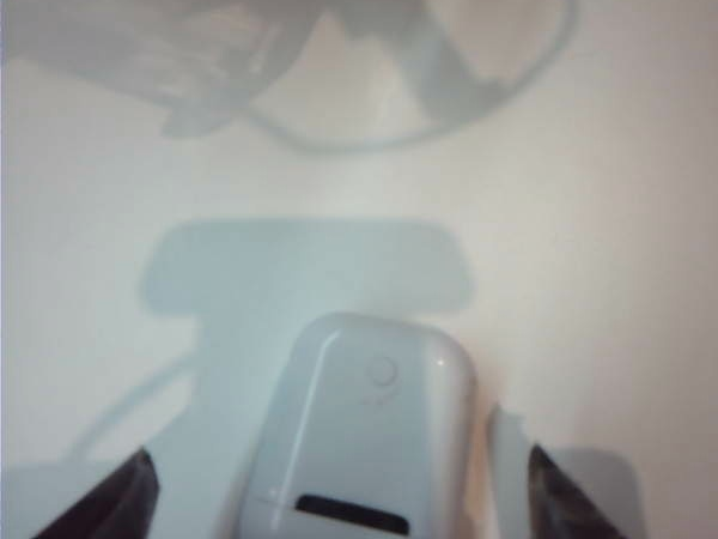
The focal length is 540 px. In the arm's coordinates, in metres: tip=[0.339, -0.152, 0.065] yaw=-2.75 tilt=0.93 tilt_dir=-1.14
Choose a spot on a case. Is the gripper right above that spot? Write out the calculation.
Case: pixel (360, 424)
Where the gripper would land: (346, 473)
Offset right in the image ≈ 0.002 m
Offset up in the image ≈ 0.009 m
Image right, in the arm's axes = (cos(yaw), sin(yaw)) = (cos(-2.75), sin(-2.75)) = (-0.924, -0.382)
Image up, in the arm's axes = (-sin(yaw), cos(yaw)) = (0.382, -0.924)
Move = offset right × image right + offset up × image up = 0.002 × (-0.924, -0.382) + 0.009 × (0.382, -0.924) = (0.002, -0.009) m
Goal = tip + move = (0.339, -0.152) + (0.002, -0.009) = (0.341, -0.161) m
Length of the move = √(0.002² + (-0.009)²) = 0.009 m
Lined up (within 0.02 m)? 0.009 < 0.02, so yes
